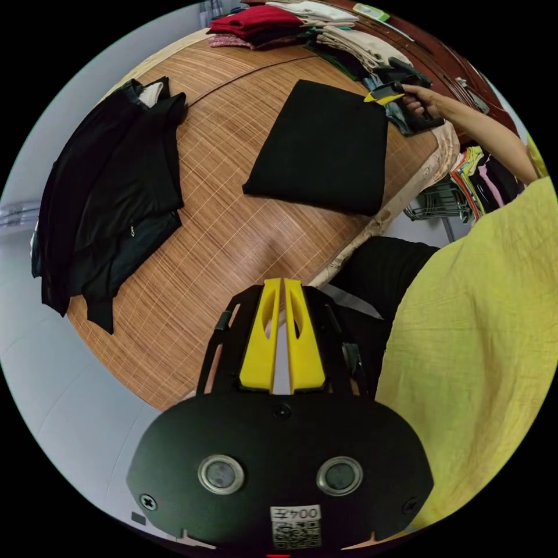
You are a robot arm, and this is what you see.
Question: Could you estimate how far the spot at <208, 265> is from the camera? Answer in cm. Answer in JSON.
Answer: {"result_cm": 44.2}

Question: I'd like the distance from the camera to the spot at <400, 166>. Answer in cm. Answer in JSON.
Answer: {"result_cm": 40.7}

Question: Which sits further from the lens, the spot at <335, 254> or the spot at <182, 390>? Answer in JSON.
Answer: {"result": "spot at <182, 390>"}

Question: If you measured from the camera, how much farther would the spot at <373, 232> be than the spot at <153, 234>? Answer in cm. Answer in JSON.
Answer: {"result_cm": 9.2}

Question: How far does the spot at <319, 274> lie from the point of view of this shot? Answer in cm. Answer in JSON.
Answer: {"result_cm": 47.6}

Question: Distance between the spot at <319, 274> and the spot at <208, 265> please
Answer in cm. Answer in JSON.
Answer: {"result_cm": 32.1}

